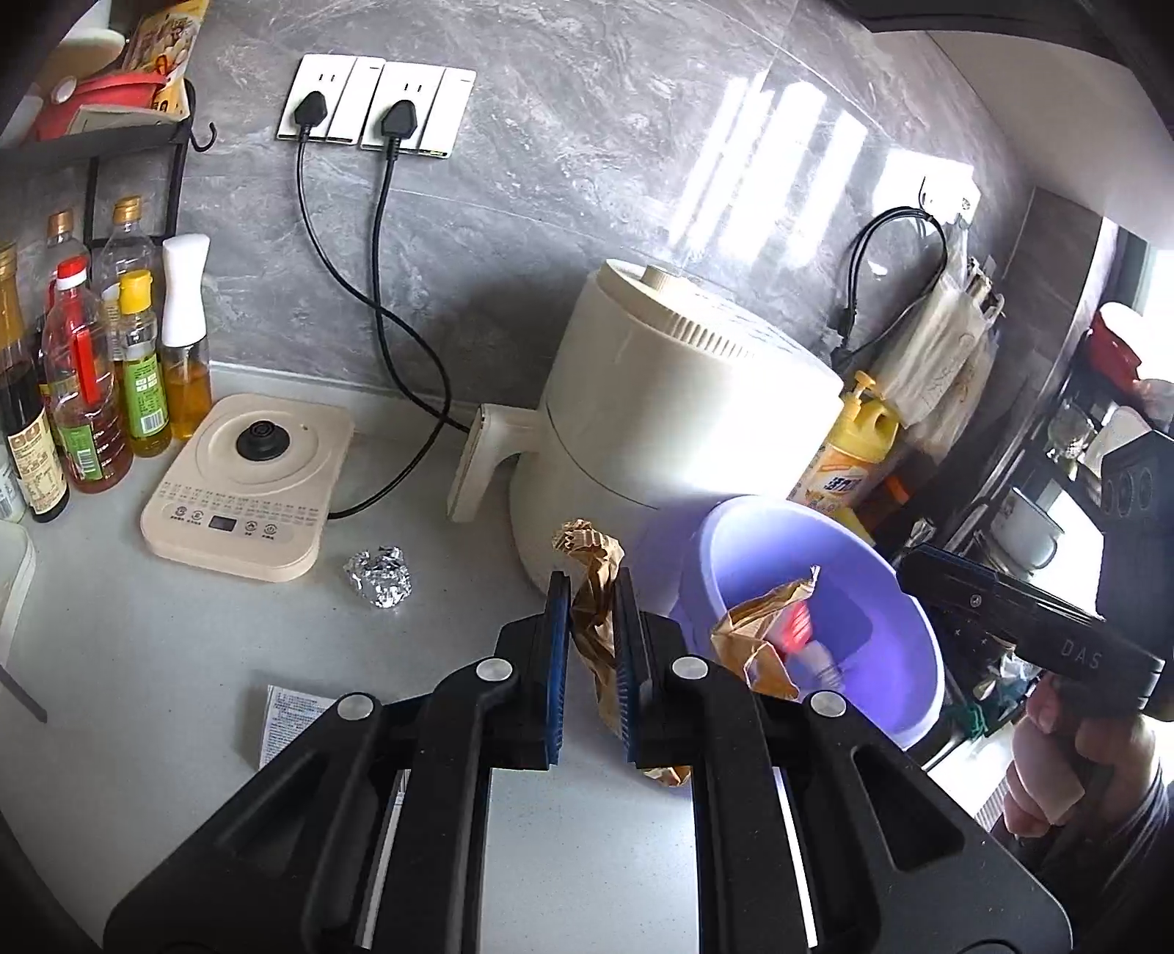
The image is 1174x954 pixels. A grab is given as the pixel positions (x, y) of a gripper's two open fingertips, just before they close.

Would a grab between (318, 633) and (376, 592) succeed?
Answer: No

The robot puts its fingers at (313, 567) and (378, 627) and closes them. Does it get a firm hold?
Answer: No

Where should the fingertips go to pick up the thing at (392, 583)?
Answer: [[332, 580], [422, 586]]

